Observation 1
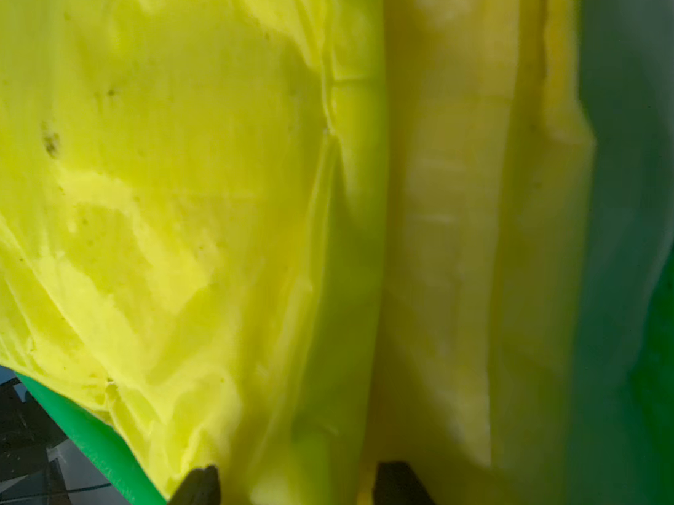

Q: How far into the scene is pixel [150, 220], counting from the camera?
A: 0.093 m
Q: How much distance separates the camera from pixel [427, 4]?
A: 0.073 m
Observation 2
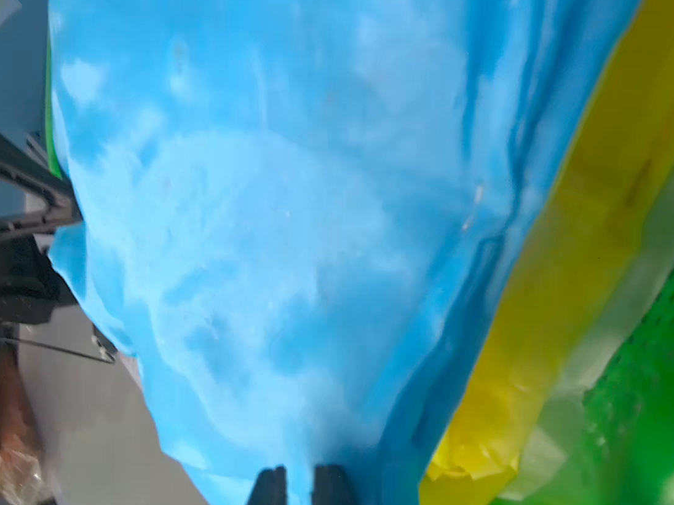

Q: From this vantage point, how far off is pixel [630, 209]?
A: 0.132 m
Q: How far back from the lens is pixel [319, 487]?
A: 0.084 m
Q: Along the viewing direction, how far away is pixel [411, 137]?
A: 0.074 m
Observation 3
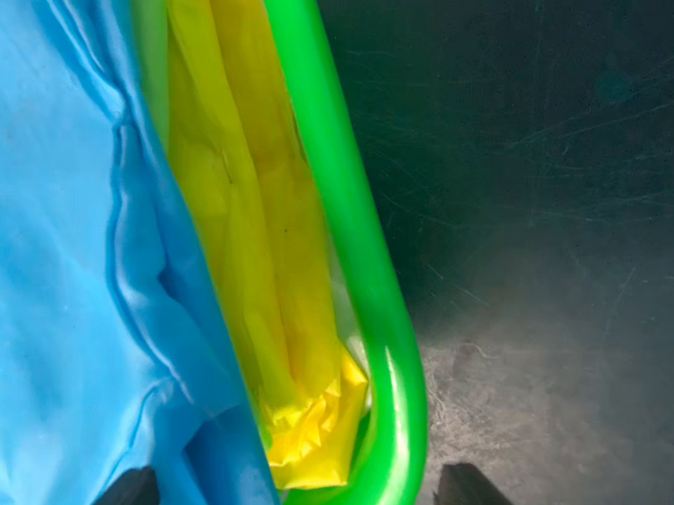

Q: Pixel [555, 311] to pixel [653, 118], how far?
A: 0.076 m
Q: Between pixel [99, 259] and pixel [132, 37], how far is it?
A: 0.053 m
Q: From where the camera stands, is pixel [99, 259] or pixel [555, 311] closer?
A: pixel [99, 259]
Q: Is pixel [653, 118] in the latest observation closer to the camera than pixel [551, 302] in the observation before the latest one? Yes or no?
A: no
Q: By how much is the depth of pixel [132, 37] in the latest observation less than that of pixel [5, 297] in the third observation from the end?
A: 0.048 m
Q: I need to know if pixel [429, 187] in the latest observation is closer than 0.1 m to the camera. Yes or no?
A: no
